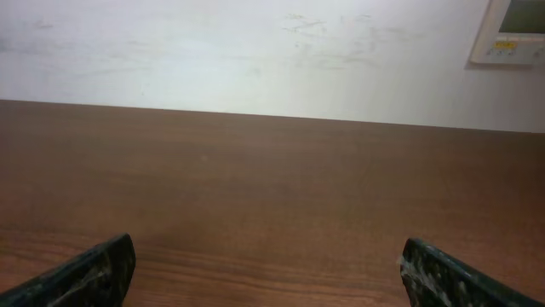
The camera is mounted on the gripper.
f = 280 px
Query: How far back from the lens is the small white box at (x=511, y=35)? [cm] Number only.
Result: 49.5
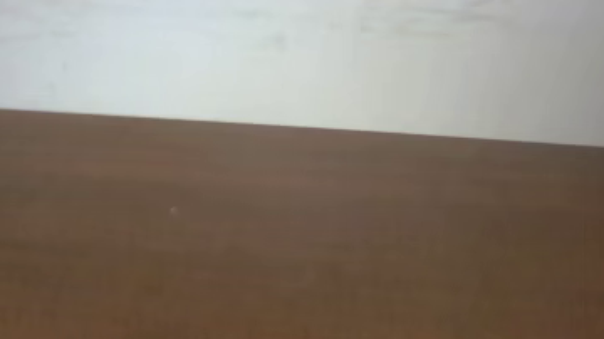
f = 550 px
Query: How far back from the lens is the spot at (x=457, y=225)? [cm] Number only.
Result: 45.8
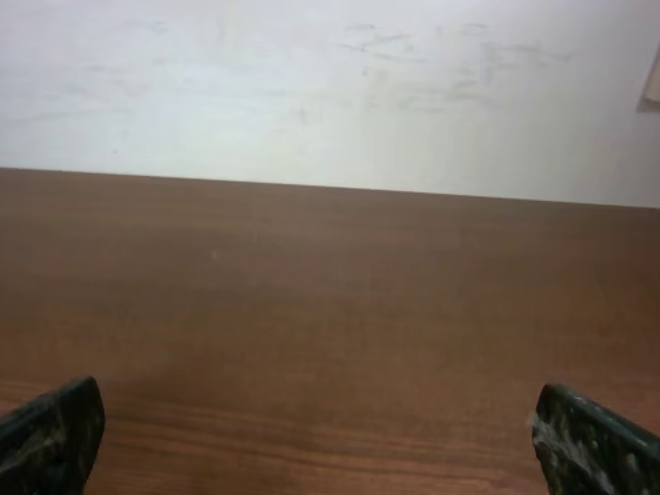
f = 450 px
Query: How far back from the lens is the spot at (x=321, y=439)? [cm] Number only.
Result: 28.0
